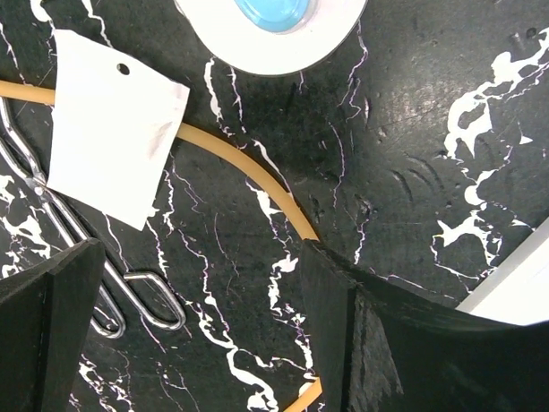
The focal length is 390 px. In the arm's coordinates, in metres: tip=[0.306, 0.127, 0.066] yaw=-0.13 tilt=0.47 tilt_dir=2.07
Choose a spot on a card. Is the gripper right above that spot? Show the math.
Card: pixel (111, 126)
Where the gripper would land: (232, 186)
Error right in the picture ≈ -0.055 m
Error up in the picture ≈ 0.030 m
Picture right, in the arm's axes = (cos(yaw), sin(yaw)) = (cos(-0.13), sin(-0.13)) = (0.992, -0.130)
Picture up, in the arm's axes = (-sin(yaw), cos(yaw)) = (0.130, 0.992)
Move = error right × picture right + error up × picture up = -0.055 × (0.992, -0.130) + 0.030 × (0.130, 0.992) = (-0.051, 0.037) m
New position = tip + move = (0.306, 0.127) + (-0.051, 0.037) = (0.255, 0.164) m
Distance to move = √((-0.051)² + 0.037²) = 0.063 m
Lined up (within 0.02 m)? 0.063 ≥ 0.02, so no
